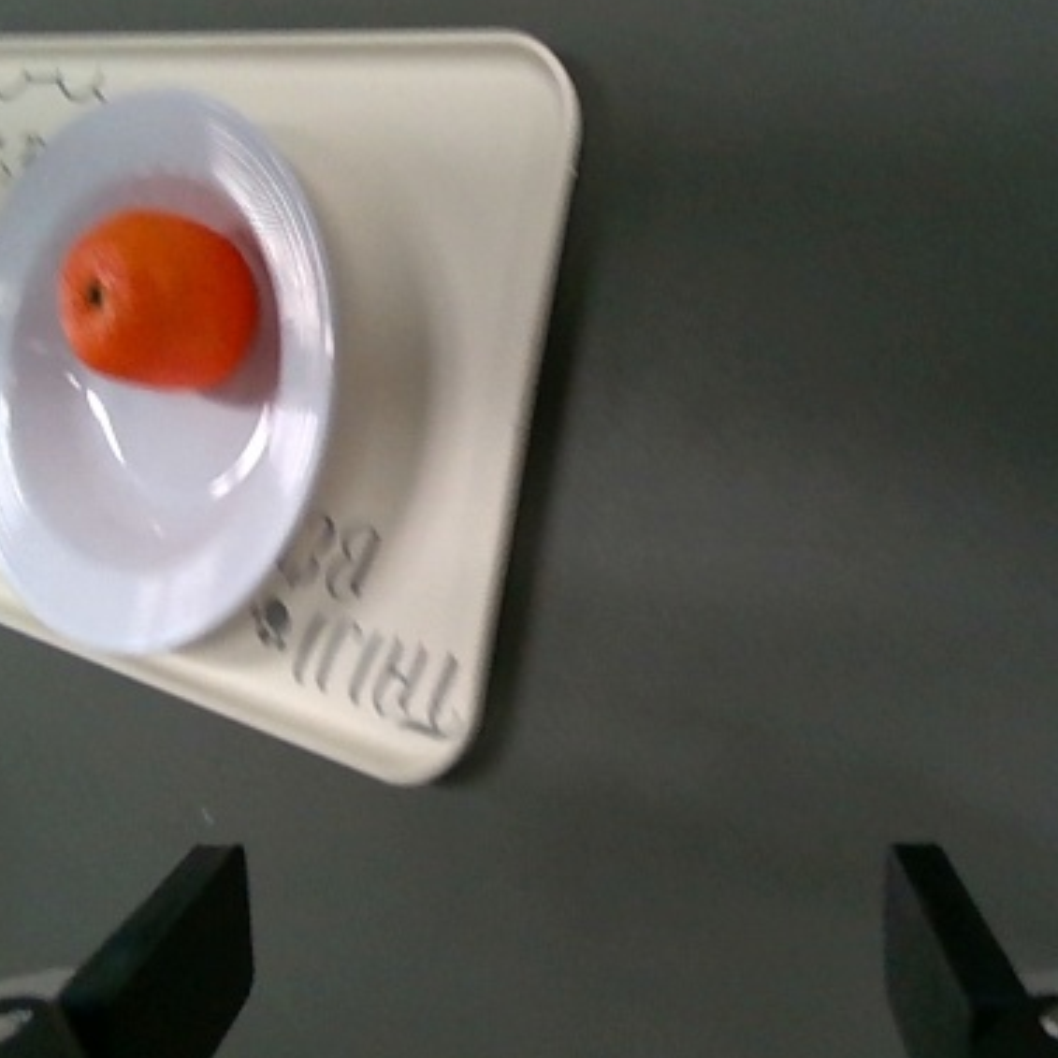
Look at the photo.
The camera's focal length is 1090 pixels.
Can you confirm whether the orange located at (155, 298) is narrower than 2 in? Answer: No.
Toward the plate located at (133, 526), how far does the orange located at (155, 298) need to go in each camera direction: left/right, up/down, forward/back? Answer: Left 1.6 in, down 3.4 in, forward 2.9 in.
